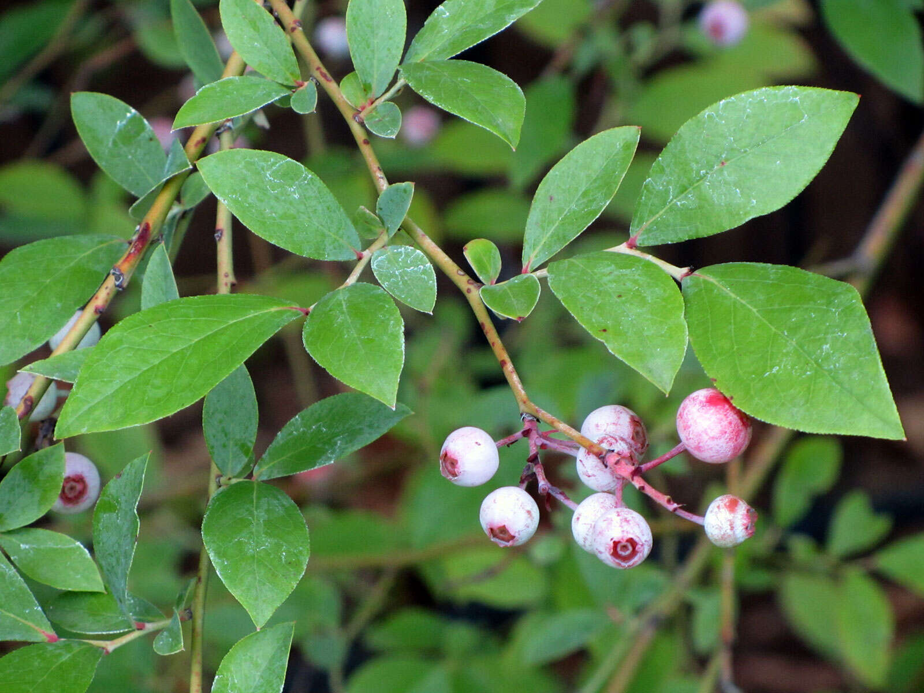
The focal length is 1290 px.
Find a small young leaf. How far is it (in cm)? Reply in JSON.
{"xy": [256, 545], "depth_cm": 19.6}
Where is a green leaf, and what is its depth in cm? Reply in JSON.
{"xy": [166, 358], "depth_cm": 18.8}
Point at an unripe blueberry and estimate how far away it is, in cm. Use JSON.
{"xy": [712, 426], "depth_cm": 19.5}
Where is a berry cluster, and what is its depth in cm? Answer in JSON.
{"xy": [606, 477], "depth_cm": 19.5}
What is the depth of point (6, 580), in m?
0.20
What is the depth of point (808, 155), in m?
0.19
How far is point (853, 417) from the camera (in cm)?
18.0
